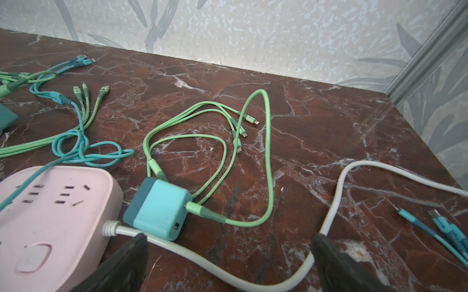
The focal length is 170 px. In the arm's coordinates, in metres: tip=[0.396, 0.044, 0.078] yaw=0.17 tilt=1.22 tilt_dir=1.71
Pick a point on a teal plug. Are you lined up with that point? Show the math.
Teal plug: pixel (162, 214)
Spot straight below the gripper: (220, 264)
Gap right in the picture ≈ -0.051 m
Gap up in the picture ≈ 0.029 m
Picture right, in the arm's axes = (cos(yaw), sin(yaw)) = (cos(0.17), sin(0.17)) = (0.986, 0.169)
Picture up, in the arm's axes = (-sin(yaw), cos(yaw)) = (-0.169, 0.986)
Move = gap right × picture right + gap up × picture up = -0.051 × (0.986, 0.169) + 0.029 × (-0.169, 0.986) = (-0.055, 0.020) m
New position = tip + move = (0.396, 0.044) + (-0.055, 0.020) = (0.341, 0.064) m
Length of the move = √((-0.055)² + 0.020²) = 0.059 m
Lined up (within 0.02 m)? 0.059 ≥ 0.02, so no
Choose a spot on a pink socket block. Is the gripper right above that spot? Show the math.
Pink socket block: pixel (50, 214)
Spot straight below the gripper: (220, 264)
Gap right in the picture ≈ -0.137 m
Gap up in the picture ≈ 0.027 m
Picture right, in the arm's axes = (cos(yaw), sin(yaw)) = (cos(0.17), sin(0.17)) = (0.986, 0.169)
Picture up, in the arm's axes = (-sin(yaw), cos(yaw)) = (-0.169, 0.986)
Move = gap right × picture right + gap up × picture up = -0.137 × (0.986, 0.169) + 0.027 × (-0.169, 0.986) = (-0.140, 0.003) m
New position = tip + move = (0.396, 0.044) + (-0.140, 0.003) = (0.256, 0.047) m
Length of the move = √((-0.140)² + 0.003²) = 0.140 m
Lined up (within 0.02 m)? 0.140 ≥ 0.02, so no
